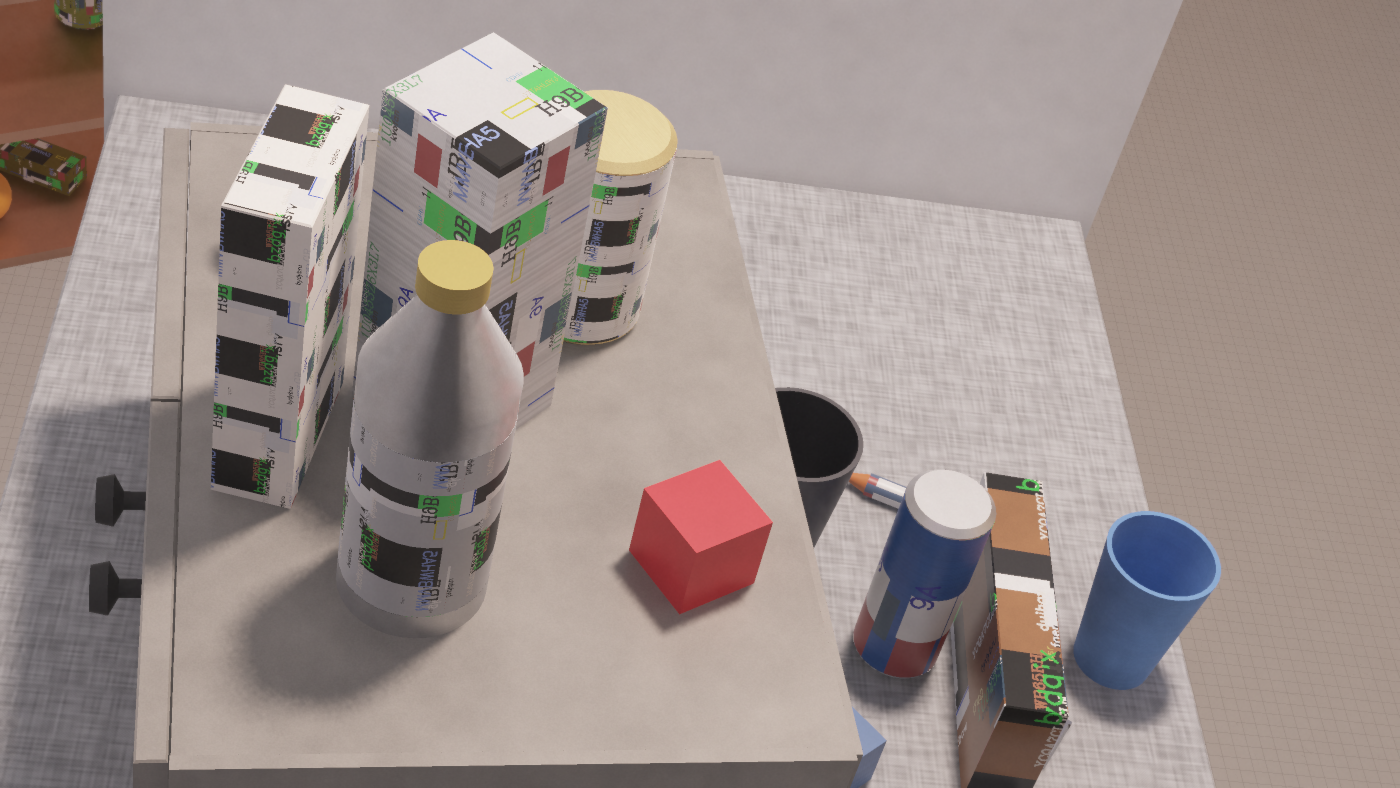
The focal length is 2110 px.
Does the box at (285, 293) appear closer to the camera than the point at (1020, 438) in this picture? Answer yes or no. Yes.
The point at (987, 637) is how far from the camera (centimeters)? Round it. 121 centimeters.
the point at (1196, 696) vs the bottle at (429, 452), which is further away The point at (1196, 696).
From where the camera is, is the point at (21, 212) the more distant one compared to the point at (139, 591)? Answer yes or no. Yes.
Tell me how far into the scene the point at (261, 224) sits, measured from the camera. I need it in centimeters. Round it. 87 centimeters.
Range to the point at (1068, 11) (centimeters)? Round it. 149 centimeters.
